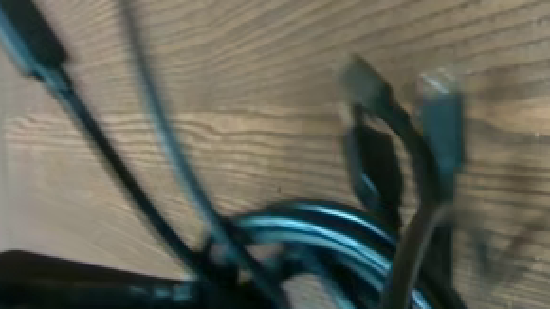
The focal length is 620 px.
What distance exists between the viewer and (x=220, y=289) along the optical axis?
186 millimetres

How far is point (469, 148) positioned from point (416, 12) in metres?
0.06

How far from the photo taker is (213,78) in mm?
373

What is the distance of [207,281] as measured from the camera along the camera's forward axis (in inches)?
7.37

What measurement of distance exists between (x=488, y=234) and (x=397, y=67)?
0.08 metres

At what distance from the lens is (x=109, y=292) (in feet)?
0.58

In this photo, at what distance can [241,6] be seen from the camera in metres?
0.34

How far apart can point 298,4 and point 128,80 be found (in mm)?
213

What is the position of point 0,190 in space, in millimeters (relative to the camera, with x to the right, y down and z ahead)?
(-329, 45, 824)

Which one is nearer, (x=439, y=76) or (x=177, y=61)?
(x=439, y=76)

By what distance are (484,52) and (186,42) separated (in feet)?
0.75

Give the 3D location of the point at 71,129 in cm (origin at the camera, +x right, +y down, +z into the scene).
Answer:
(-17.8, -2.2, 59.3)

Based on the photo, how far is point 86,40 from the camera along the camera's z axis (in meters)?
0.55

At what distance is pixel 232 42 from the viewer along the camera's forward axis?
35.5 cm

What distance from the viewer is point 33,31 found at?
165 millimetres

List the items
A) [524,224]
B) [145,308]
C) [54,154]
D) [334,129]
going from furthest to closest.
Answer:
[54,154] > [334,129] > [524,224] > [145,308]

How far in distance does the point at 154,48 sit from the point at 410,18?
0.24 metres

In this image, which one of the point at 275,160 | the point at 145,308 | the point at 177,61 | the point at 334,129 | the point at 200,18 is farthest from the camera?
the point at 177,61

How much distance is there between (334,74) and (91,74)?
1.021ft

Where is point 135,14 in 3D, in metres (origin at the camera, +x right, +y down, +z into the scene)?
(-0.095, -0.099, 0.461)

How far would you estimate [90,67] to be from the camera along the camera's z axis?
21.33 inches

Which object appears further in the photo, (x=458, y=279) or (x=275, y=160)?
(x=275, y=160)

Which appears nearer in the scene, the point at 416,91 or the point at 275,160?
the point at 416,91
